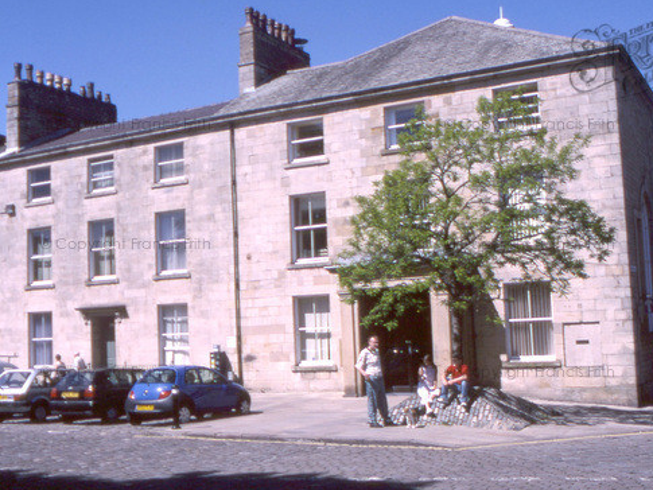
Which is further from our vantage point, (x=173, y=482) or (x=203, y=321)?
(x=203, y=321)

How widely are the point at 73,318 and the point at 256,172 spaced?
8.79m

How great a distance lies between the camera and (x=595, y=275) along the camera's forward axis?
2098 cm

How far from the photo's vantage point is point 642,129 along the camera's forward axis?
24.6 m

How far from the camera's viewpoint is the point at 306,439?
50.2ft

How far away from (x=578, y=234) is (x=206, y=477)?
10.0 meters

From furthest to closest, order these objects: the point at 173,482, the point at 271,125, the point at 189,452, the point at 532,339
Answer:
the point at 271,125
the point at 532,339
the point at 189,452
the point at 173,482

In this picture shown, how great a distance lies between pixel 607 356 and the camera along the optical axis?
813 inches

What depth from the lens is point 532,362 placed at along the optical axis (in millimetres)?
21498

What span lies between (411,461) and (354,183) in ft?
43.8

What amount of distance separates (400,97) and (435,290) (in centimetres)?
880

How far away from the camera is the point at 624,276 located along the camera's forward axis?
2064 centimetres

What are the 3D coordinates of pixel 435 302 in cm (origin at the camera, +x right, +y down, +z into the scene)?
(301, 158, 2253)

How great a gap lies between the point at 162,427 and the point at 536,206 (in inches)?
378

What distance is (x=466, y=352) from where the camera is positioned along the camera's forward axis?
21532 mm

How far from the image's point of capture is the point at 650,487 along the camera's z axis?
9323 mm

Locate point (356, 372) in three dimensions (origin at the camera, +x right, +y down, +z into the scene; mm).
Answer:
(852, 3651, 23476)

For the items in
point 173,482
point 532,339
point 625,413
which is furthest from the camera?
point 532,339

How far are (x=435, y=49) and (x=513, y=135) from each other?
9.55m

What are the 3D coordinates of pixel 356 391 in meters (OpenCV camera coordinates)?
(0.85, 4.19, 23.49)

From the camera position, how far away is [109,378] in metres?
20.5

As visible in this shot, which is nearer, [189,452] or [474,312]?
[189,452]

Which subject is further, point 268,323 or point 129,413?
point 268,323
